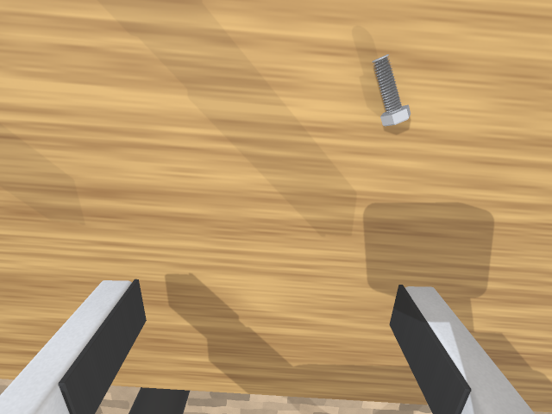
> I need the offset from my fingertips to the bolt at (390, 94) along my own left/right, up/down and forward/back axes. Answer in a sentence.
My fingers reach the bolt at (390, 94) once I move 4.4 cm right, 7.9 cm up and 1.7 cm forward.
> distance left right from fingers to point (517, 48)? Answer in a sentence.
The left/right displacement of point (517, 48) relative to the tool tip is 9.0 cm right.
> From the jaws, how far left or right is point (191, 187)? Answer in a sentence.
The lateral shift required before the jaws line up with point (191, 187) is 3.4 cm left.
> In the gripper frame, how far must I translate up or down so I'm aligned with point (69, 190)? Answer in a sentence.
Measured in the wrist cam image, point (69, 190)'s vertical distance from the end effector's aim line is 4.0 cm up.
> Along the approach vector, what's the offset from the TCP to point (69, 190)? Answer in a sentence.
Point (69, 190) lies ahead of the gripper tips, along the gripper axis, by 2.6 cm.
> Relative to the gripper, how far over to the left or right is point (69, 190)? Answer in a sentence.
The sideways correction needed to align the end effector with point (69, 190) is 8.8 cm left.
